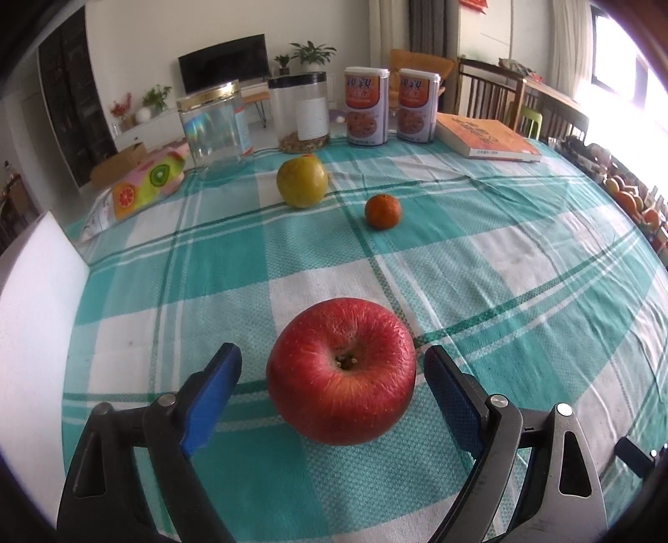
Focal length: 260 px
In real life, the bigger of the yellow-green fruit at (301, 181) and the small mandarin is the yellow-green fruit.
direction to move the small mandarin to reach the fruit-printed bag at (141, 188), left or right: left
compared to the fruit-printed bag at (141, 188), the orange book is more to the right in this shot.
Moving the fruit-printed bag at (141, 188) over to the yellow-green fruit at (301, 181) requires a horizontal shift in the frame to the right.
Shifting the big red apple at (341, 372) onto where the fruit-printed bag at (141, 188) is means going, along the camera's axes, 10.4 in left, 6.2 in up and 7.0 in forward.
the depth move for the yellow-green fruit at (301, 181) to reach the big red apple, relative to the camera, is closer
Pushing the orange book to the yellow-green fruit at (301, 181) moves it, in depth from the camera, closer
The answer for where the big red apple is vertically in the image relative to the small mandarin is down.
